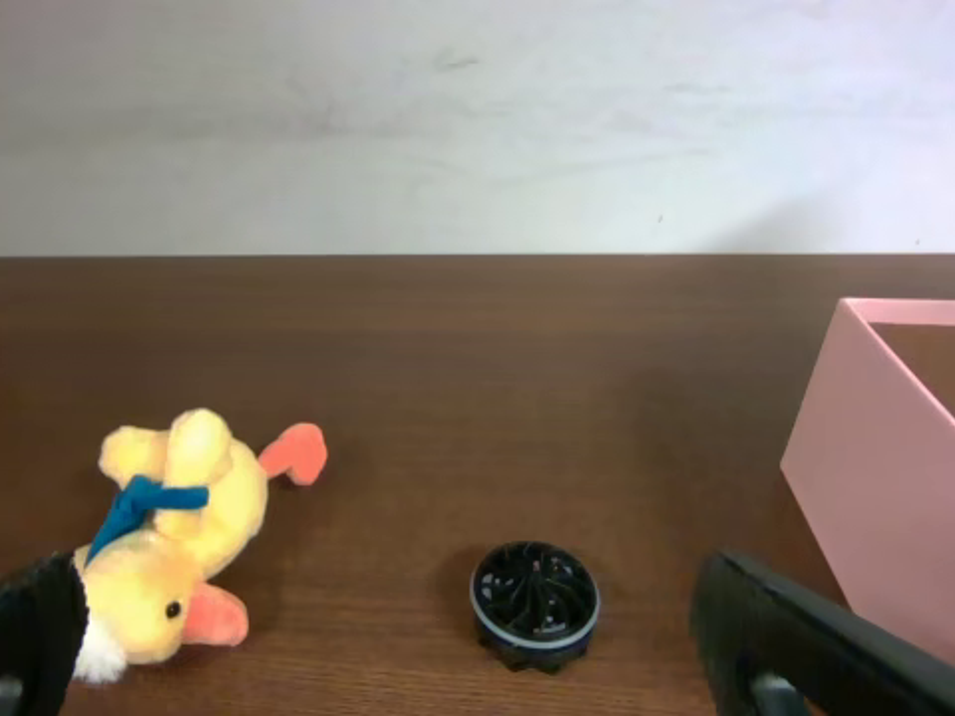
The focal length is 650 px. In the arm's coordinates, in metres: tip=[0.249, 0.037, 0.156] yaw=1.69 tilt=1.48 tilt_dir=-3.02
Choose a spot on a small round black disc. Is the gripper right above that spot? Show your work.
Small round black disc: at (536, 601)
Spot straight below the gripper: below the picture
Gap right in the picture ≈ 0.051 m
Gap up in the picture ≈ 0.109 m
Picture right, in the arm's axes = (cos(yaw), sin(yaw)) = (cos(1.69), sin(1.69)) = (-0.119, 0.993)
Picture up, in the arm's axes = (-sin(yaw), cos(yaw)) = (-0.993, -0.119)
Move = gap right · picture right + gap up · picture up = 0.051 · (-0.119, 0.993) + 0.109 · (-0.993, -0.119) = (-0.114, 0.038) m
Goal = tip + move = (0.249, 0.037) + (-0.114, 0.038) = (0.135, 0.075) m
Distance to move = √((-0.114)² + 0.038²) = 0.120 m
Lined up (within 0.02 m)? 0.120 ≥ 0.02, so no
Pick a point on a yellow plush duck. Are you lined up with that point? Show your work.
Yellow plush duck: at (178, 537)
Spot straight below the gripper: below the picture
Gap right in the picture ≈ -0.096 m
Gap up in the picture ≈ 0.127 m
Picture right, in the arm's axes = (cos(yaw), sin(yaw)) = (cos(1.69), sin(1.69)) = (-0.119, 0.993)
Picture up, in the arm's axes = (-sin(yaw), cos(yaw)) = (-0.993, -0.119)
Move = gap right · picture right + gap up · picture up = -0.096 · (-0.119, 0.993) + 0.127 · (-0.993, -0.119) = (-0.115, -0.110) m
Goal = tip + move = (0.249, 0.037) + (-0.115, -0.110) = (0.134, -0.073) m
Distance to move = √((-0.115)² + (-0.110)²) = 0.159 m
Lined up (within 0.02 m)? 0.159 ≥ 0.02, so no
